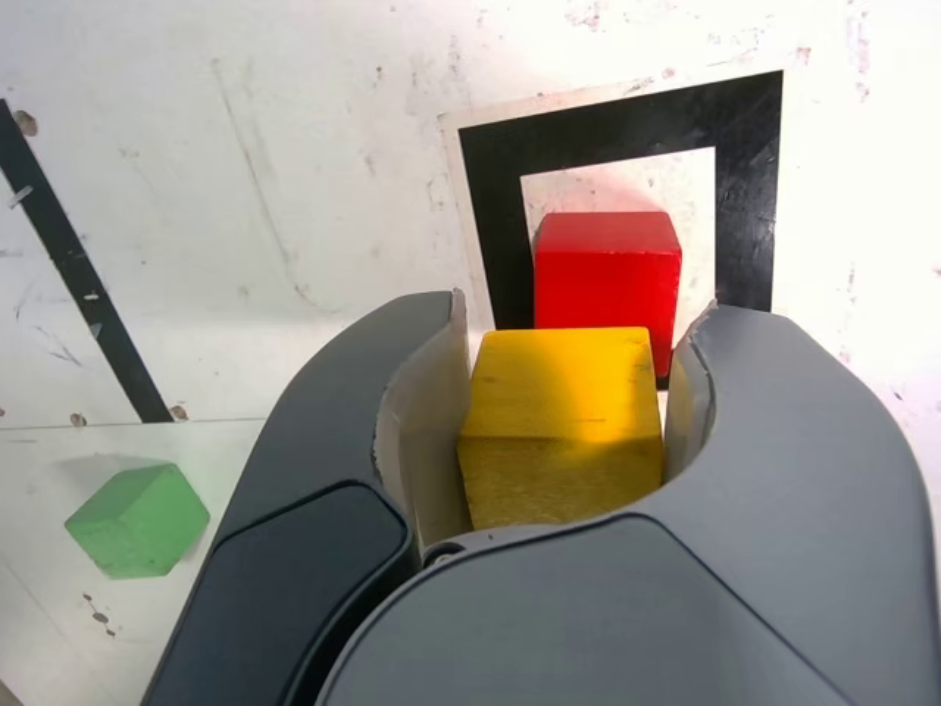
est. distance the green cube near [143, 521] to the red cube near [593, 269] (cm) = 24.6
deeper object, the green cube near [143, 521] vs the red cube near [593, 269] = green cube
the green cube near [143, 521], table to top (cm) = 4.0
